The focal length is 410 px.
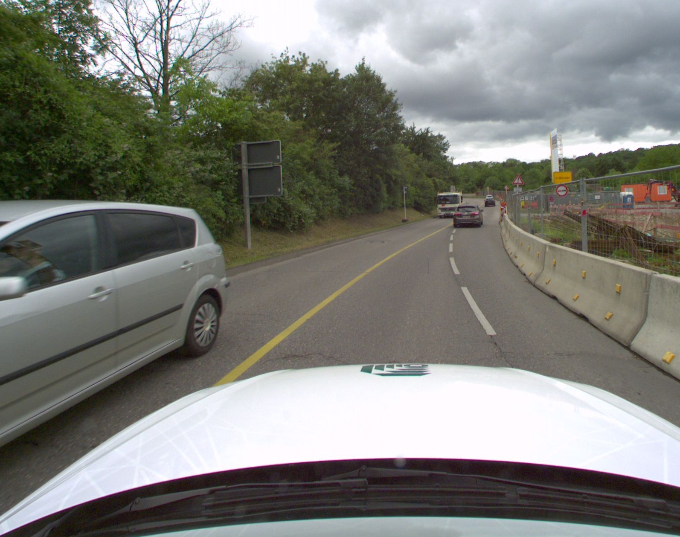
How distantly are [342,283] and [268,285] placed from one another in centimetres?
143

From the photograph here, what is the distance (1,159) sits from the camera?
24.0 feet

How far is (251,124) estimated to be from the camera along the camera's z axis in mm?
15186

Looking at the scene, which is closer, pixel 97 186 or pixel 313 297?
pixel 313 297

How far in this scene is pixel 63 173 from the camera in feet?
26.6

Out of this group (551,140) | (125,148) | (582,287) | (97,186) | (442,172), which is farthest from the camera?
(442,172)

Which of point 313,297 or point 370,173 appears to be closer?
point 313,297

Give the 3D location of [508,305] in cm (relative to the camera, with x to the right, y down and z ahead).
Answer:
(265, 57, 635)

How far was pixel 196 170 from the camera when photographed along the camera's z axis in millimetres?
12427

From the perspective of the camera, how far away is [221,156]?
13633 millimetres

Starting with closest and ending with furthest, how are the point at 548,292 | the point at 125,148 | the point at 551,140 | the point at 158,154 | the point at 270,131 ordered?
the point at 548,292 → the point at 125,148 → the point at 158,154 → the point at 270,131 → the point at 551,140

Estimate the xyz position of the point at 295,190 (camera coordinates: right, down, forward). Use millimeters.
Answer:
(-1815, -3273, 17641)

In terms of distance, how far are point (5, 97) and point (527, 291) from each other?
365 inches

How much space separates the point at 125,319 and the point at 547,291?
6170 mm

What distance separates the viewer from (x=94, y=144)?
25.5 feet

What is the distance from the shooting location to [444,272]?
9.45 m

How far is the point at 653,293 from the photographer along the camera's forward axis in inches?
158

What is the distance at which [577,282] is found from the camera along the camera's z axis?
19.6 ft

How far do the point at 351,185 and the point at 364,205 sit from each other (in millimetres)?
5263

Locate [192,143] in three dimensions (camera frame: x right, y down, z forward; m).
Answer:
(-4.74, -4.04, 13.72)

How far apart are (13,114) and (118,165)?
178cm

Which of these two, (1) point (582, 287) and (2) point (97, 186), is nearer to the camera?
(1) point (582, 287)

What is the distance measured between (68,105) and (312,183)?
46.1 ft
